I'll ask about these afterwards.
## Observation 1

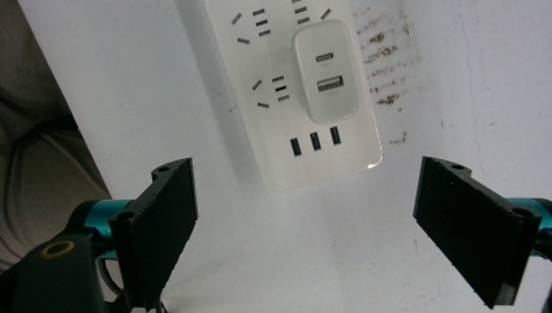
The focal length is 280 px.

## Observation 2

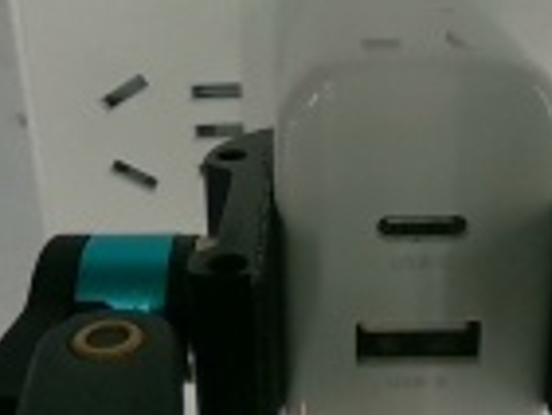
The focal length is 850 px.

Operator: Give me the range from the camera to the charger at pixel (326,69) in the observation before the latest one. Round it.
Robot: 0.18 metres
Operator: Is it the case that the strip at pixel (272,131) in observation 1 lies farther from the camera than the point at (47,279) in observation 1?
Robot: yes
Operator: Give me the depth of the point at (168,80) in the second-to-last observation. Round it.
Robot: 0.21 metres
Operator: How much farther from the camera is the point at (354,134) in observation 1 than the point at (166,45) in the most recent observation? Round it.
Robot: 0.06 metres
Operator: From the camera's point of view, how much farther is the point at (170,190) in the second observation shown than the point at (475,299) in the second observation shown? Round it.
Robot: 0.05 metres
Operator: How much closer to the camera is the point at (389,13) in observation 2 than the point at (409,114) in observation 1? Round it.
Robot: 0.13 metres
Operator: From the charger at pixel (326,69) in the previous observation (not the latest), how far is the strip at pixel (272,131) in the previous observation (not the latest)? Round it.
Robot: 0.05 metres
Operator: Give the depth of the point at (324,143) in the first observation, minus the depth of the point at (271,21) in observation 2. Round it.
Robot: 0.07 metres
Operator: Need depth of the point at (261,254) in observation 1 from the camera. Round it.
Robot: 0.25 metres
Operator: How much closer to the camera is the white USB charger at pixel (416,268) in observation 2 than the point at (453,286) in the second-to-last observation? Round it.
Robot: 0.17 metres
